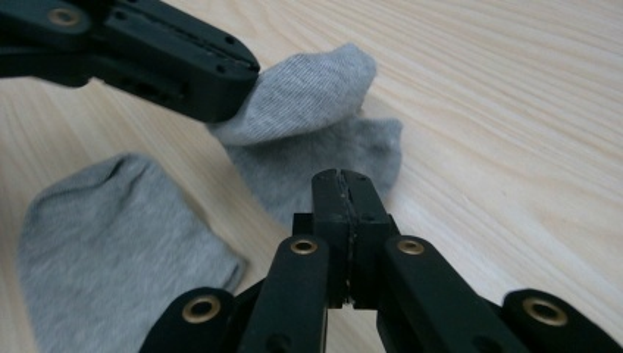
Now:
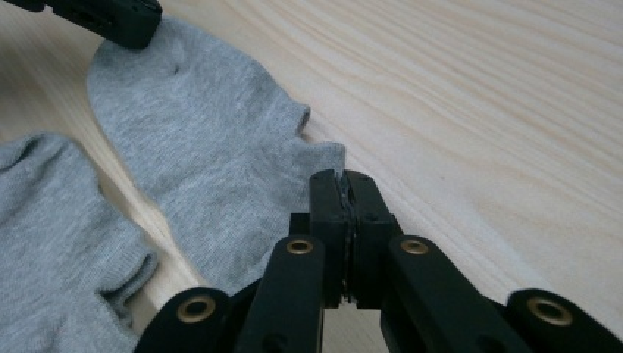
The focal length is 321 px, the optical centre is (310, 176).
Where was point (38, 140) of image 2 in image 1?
[125, 160]
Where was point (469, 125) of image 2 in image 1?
[524, 145]
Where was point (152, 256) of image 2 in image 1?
[239, 266]
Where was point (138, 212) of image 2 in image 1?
[219, 225]
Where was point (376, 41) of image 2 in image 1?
[427, 68]
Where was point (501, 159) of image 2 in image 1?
[560, 176]
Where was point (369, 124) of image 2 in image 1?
[429, 144]
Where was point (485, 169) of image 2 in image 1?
[545, 185]
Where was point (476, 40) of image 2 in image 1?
[522, 66]
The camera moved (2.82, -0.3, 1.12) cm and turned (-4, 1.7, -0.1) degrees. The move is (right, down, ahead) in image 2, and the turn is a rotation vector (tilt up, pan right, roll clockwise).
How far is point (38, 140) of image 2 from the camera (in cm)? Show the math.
Same point in image 1: (125, 160)
Lens distortion: small
With the camera's turn undone = (125, 160) rotated by (4, -1.7, 0.1) degrees = (111, 137)
Shift in x = 111 - 38 = 73 px
Pixels from centre = 111 - 310 = -199 px
Depth = (focal length * move right - pixels from centre * move ahead) / shift = (321 * 2.82 - (-199) * 1.12) / 73 = (905.22 - (-222.88)) / 73 = 1128.1 / 73 = 15.5 cm
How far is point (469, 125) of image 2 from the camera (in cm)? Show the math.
Same point in image 1: (524, 145)
Lens distortion: small
With the camera's turn undone = (524, 145) rotated by (4, -1.7, 0.1) degrees = (512, 123)
Shift in x = 512 - 469 = 43 px
Pixels from centre = 512 - 310 = 202 px
Depth = (focal length * move right - pixels from centre * move ahead) / shift = (321 * 2.82 - 202 * 1.12) / 43 = (905.22 - 226.24) / 43 = 678.98 / 43 = 15.8 cm
